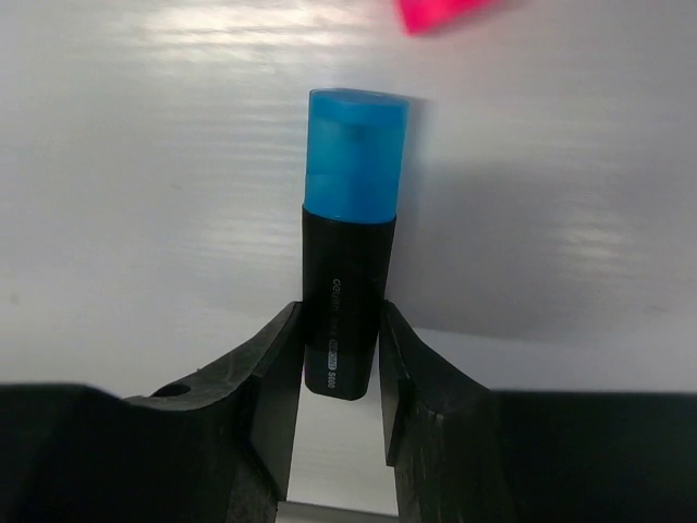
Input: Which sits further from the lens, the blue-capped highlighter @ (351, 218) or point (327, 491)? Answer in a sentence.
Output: My answer is point (327, 491).
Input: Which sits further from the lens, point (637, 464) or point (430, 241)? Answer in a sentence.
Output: I think point (430, 241).
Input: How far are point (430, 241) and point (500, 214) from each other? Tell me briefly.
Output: Somewhere around 0.8 in.
